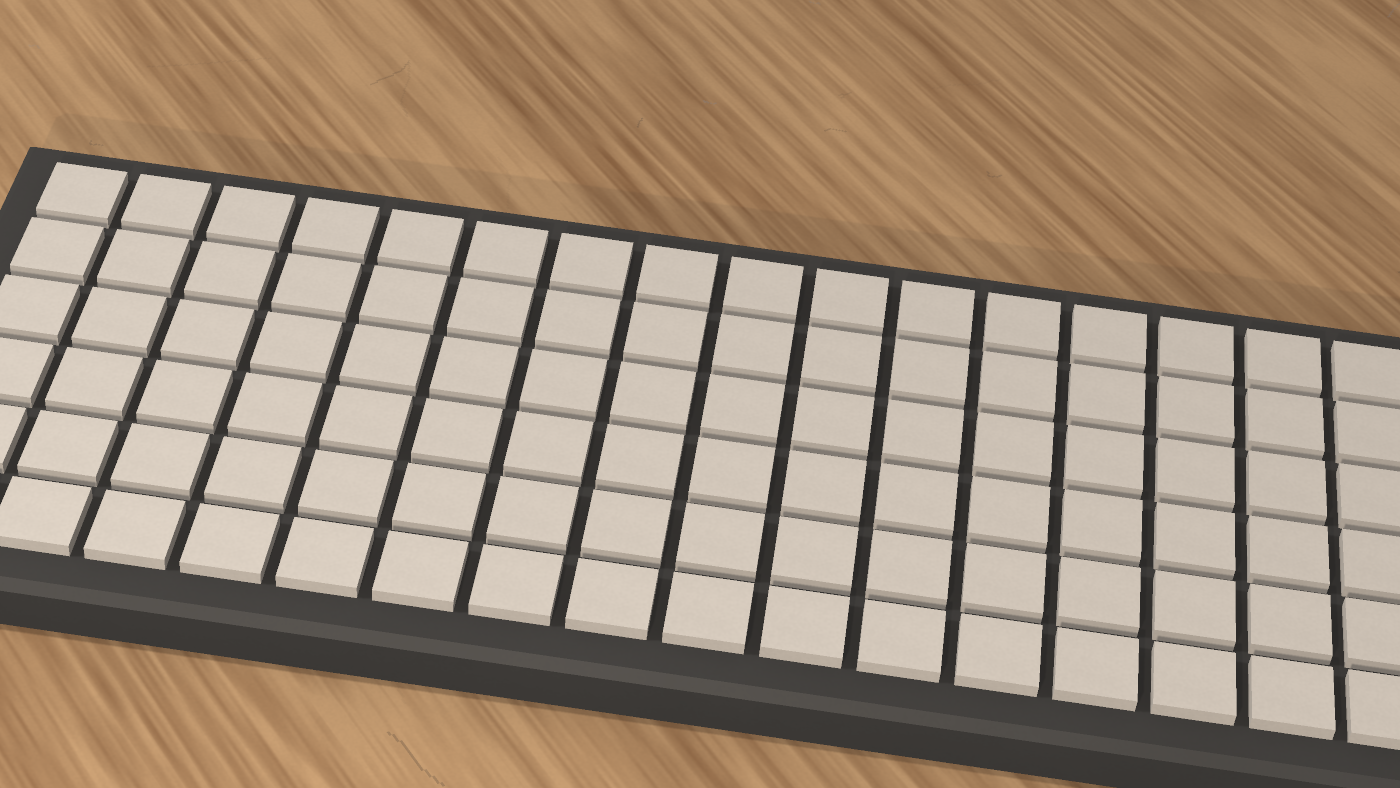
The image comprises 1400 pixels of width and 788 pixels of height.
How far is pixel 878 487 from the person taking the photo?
0.58 metres

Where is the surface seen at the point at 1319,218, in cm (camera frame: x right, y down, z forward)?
(14.8, -4.2, 68.2)

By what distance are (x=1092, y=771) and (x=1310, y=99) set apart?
0.23 meters

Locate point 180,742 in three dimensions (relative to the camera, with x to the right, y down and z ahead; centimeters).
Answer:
(-9.9, 6.7, 54.6)

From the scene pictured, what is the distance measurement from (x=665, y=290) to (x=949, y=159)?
0.10m

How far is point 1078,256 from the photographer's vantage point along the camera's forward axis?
0.67 m

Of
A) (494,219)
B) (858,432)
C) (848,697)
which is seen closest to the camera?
(848,697)

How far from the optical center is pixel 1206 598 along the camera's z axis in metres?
0.57

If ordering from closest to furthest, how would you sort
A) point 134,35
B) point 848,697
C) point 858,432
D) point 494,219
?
point 848,697
point 858,432
point 494,219
point 134,35

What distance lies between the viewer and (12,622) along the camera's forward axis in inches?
22.06

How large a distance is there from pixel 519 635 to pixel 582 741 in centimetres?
2.4

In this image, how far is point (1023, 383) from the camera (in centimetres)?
60.9

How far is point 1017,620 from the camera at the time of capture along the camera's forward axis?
1.853 ft

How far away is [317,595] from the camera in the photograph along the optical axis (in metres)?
0.56

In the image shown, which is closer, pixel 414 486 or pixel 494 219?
pixel 414 486

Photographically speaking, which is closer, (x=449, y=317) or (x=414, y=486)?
(x=414, y=486)

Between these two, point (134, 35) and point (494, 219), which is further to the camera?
point (134, 35)

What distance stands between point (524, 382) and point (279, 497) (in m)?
0.06

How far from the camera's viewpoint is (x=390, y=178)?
66.8 centimetres

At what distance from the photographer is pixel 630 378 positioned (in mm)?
601

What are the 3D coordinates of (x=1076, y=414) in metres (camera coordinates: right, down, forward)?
(0.079, 0.004, 0.603)

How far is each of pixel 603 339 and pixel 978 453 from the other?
8.3 cm

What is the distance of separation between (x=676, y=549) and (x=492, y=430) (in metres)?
0.05
